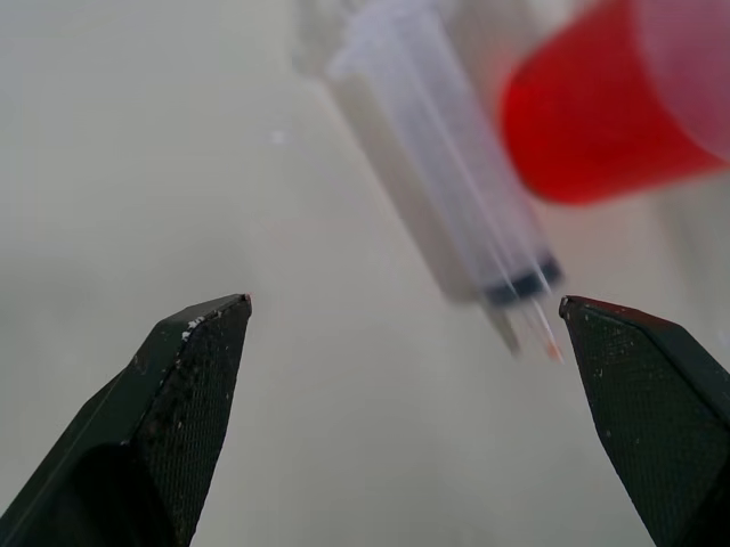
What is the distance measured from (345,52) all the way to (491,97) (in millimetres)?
70

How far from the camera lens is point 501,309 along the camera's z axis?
0.20 m

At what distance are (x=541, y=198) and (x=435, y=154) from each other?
57 mm

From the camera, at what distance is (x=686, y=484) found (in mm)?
63

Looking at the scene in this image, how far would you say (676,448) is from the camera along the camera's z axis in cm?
6.5

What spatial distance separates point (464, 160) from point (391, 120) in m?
0.04

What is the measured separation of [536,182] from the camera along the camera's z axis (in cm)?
20.0

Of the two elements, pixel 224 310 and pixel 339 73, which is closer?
pixel 224 310

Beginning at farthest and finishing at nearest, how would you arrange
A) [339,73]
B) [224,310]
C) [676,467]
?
1. [339,73]
2. [224,310]
3. [676,467]

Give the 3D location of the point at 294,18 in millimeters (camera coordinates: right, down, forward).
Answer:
(-28, -106, 181)

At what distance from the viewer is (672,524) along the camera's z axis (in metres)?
0.07

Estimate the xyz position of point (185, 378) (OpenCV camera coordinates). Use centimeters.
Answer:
(-2.7, 1.6, 6.8)

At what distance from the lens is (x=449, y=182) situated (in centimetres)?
19.9

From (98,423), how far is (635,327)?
0.09 metres

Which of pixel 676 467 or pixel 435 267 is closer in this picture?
pixel 676 467

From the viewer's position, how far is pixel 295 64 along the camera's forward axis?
18.1cm

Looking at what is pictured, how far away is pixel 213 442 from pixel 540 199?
0.612 ft

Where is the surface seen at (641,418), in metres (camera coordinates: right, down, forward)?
(0.046, 0.023, 0.073)

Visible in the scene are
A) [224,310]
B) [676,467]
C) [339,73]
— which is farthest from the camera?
[339,73]

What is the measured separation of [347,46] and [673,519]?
18.8cm

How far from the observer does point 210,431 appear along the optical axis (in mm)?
78

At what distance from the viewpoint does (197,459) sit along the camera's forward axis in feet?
0.24

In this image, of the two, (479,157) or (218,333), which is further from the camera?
(479,157)
